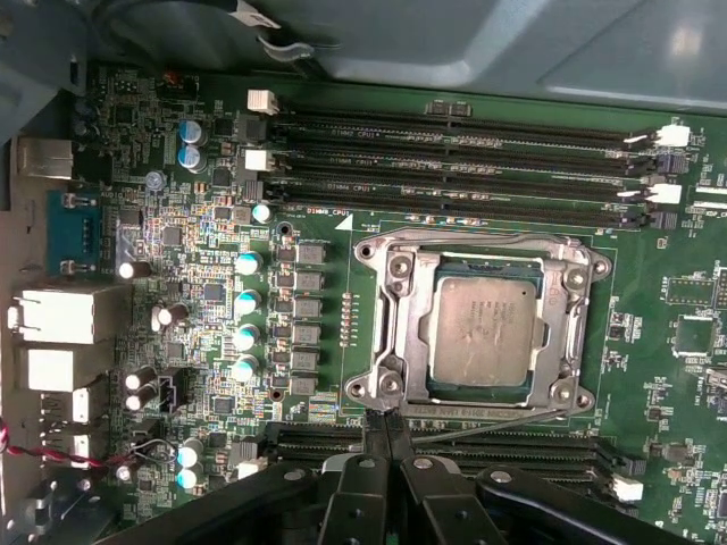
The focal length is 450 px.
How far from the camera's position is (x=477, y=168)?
177 millimetres

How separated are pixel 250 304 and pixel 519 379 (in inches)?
4.37

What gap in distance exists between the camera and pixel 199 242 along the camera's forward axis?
17.8 centimetres

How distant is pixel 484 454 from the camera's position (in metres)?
0.19

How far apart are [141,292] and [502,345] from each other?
14.6 centimetres

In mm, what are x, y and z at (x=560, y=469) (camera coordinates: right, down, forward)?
(84, 80, 189)

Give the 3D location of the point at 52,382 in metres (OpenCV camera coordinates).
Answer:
(-0.106, 0.035, 0.153)

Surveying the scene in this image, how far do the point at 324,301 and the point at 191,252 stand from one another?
0.06 m

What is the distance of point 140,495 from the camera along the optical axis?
7.44 inches

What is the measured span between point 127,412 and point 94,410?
1.3cm

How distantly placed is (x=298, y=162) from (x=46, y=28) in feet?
0.28

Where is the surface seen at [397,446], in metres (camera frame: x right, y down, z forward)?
(0.010, 0.049, 0.132)

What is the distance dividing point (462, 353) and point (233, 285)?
95 millimetres

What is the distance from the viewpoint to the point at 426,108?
0.17 meters

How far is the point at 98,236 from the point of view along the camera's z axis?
17.5 centimetres

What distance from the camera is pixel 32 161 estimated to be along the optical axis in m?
0.15

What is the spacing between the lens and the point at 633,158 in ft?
0.57

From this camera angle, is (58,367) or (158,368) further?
(158,368)

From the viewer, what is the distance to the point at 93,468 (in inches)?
6.92

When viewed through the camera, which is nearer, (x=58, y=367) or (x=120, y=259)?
(x=58, y=367)
